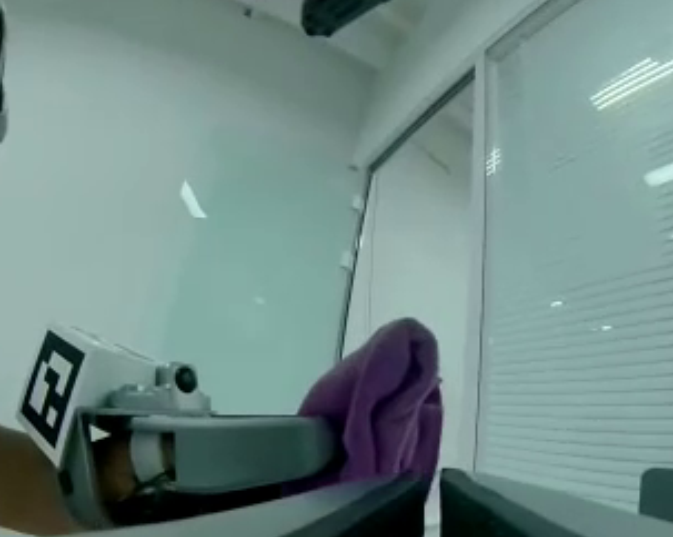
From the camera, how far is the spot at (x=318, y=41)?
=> 2.241 m, roughly.
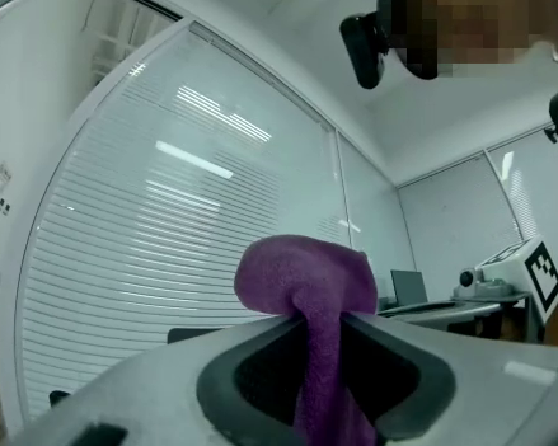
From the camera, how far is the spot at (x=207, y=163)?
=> 0.675 m, roughly.
